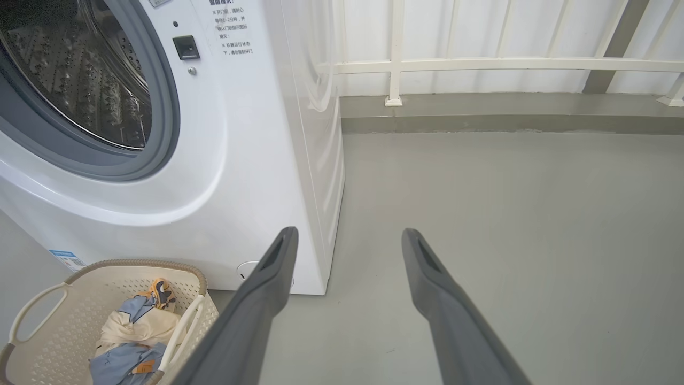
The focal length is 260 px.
The distance between the camera and the white washing machine at (256, 160) comes out to 13.0 inches.
Between the white railing at (480, 64) and the point at (225, 194), the one closer to the camera is the point at (225, 194).
The camera sees the point at (111, 93) at a depth of 22.1 inches.
Along the viewing axis, the point at (110, 120) lies beyond the point at (203, 252) by 3.8 inches.
